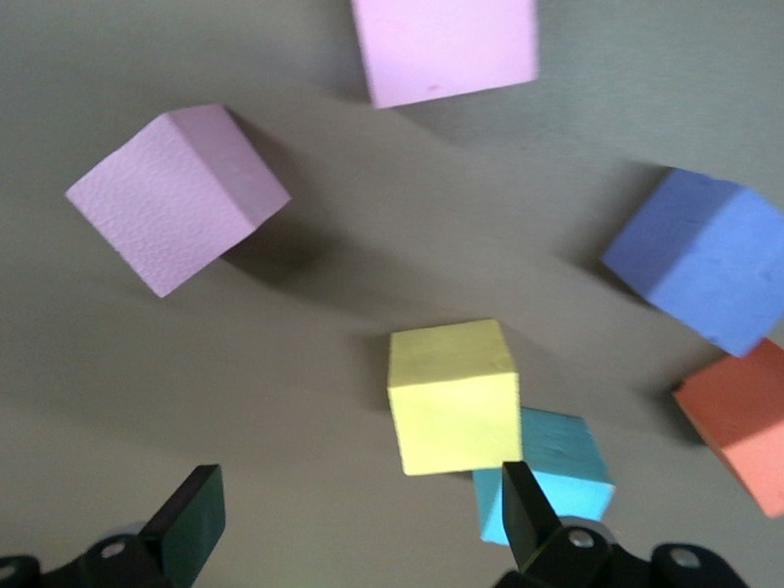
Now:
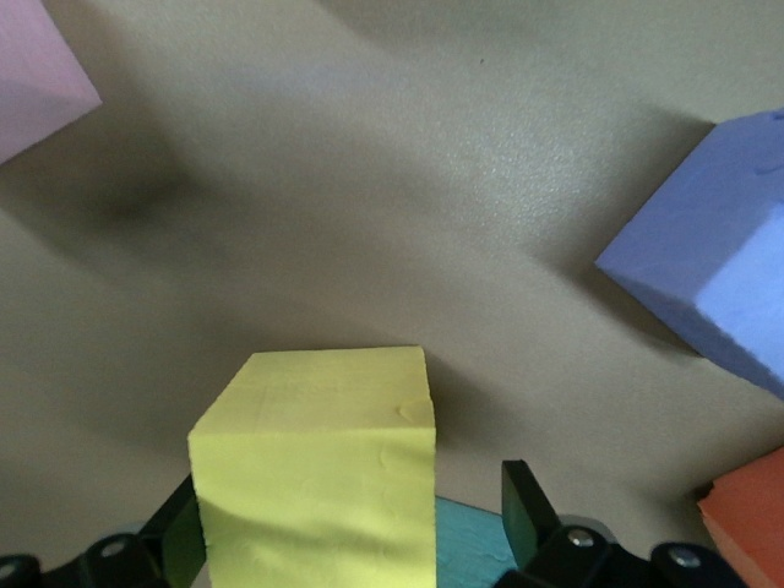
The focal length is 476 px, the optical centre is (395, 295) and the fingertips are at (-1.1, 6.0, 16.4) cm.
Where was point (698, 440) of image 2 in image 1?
[672, 356]
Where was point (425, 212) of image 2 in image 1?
[489, 239]
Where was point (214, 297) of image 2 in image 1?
[363, 302]
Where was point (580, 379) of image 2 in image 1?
[594, 327]
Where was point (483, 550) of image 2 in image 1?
[542, 432]
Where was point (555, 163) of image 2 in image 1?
[568, 200]
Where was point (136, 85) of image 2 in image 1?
[311, 185]
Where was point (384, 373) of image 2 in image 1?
[477, 340]
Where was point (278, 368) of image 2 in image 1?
[414, 342]
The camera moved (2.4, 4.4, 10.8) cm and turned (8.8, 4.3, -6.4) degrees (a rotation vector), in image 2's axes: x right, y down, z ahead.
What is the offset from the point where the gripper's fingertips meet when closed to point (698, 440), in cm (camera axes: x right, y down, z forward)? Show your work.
Same point in image 1: (672, 356)
Lens distortion: small
Without the rotation = (672, 356) rotated by (-8.8, -4.3, 6.4) degrees = (623, 457)
Parallax in x = 623 − 698 = -75 px
Pixels from centre = 623 − 395 = 228 px
Depth = (focal length × move right − pixels from centre × move ahead) / parallax = (476 × 2.4 − 228 × 10.8) / (-75) = (1142.4 − 2462.4) / (-75) = -1320 / (-75) = 17.6 cm
Right of the camera ≈ 11.4 cm
Down from the camera ≈ 5.4 cm
Offset = (right, down, depth) − fingertips = (11.4, 5.4, 17.6) − (-1.1, 6.0, 16.4) = (12.5, -0.6, 1.2) cm
Would the fingertips close on that exact spot? no
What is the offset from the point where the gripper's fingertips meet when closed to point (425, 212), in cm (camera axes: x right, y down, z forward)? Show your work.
Same point in image 1: (489, 239)
Lens distortion: small
Without the rotation = (489, 239) rotated by (-8.8, -4.3, 6.4) degrees = (454, 321)
Parallax in y = 321 − 212 = 109 px
Pixels from centre = 321 − 295 = 26 px
Depth = (focal length × move down − pixels from centre × move ahead) / parallax = (476 × 4.4 − 26 × 10.8) / 109 = (2094.4 − 280.8) / 109 = 1813.6 / 109 = 16.6 cm
Right of the camera = (x − centre x) × depth / focal length = (425 − 395) × 16.6 / 476 = 1.0 cm
Down from the camera = (y − centre y) × depth / focal length = (212 − 295) × 16.6 / 476 = -2.9 cm
Offset = (right, down, depth) − fingertips = (1.0, -2.9, 16.6) − (-1.1, 6.0, 16.4) = (2.1, -8.9, 0.2) cm
Would the fingertips close on that exact spot? no
